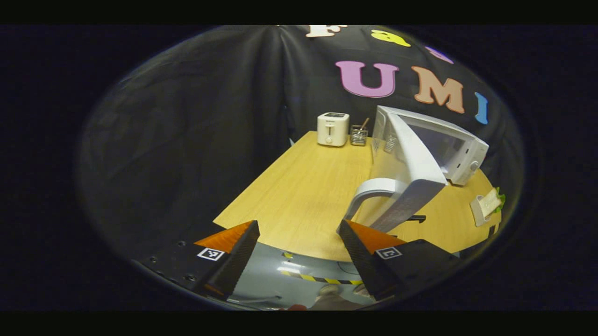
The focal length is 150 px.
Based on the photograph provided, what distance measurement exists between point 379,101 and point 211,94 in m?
0.745

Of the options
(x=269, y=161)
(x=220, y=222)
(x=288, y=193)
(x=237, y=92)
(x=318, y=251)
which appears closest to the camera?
(x=318, y=251)

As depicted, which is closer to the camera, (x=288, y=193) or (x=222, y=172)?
(x=288, y=193)

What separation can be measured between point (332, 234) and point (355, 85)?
752mm

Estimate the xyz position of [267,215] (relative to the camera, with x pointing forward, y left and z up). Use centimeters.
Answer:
(30.7, 7.0, -11.3)

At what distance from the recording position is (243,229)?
0.387ft

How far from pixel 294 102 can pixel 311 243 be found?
0.769m

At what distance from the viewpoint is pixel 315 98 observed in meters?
0.718

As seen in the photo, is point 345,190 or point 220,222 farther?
point 345,190

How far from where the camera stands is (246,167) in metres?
0.637

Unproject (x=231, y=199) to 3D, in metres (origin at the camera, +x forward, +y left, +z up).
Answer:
(0.599, 0.301, -0.145)

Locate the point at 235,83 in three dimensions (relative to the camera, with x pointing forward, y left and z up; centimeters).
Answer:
(45.4, 25.2, 39.1)

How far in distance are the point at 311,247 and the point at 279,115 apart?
73.6 cm

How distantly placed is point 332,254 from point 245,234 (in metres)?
0.188

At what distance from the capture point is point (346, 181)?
41.2 cm

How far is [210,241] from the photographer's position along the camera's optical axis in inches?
3.45

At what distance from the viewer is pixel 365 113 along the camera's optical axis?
2.202ft

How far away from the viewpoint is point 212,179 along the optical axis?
1.630 ft

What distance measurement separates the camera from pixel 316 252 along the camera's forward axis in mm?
229

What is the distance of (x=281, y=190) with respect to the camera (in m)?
0.383

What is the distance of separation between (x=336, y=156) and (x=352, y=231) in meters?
0.457

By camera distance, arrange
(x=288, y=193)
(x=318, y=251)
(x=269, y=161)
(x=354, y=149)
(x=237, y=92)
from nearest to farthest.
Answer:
(x=318, y=251) < (x=288, y=193) < (x=237, y=92) < (x=354, y=149) < (x=269, y=161)

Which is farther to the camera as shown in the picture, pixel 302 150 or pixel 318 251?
pixel 302 150
